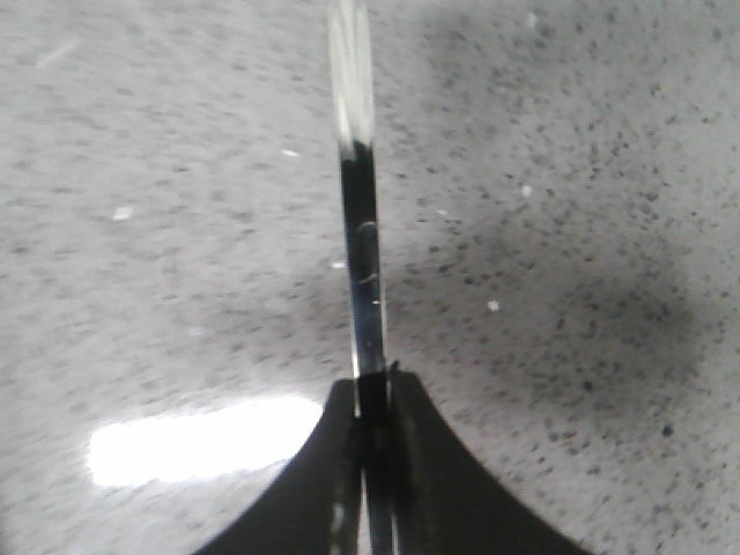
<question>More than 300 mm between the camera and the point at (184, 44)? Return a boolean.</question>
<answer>False</answer>
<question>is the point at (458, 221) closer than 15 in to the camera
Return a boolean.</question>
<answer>True</answer>
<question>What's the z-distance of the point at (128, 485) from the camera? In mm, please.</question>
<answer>About 185 mm.</answer>
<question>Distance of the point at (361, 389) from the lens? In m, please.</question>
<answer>About 0.105 m.</answer>
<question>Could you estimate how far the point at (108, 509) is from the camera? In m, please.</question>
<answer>About 0.185 m.</answer>
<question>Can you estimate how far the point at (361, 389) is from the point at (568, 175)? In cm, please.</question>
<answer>About 10.8 cm.</answer>
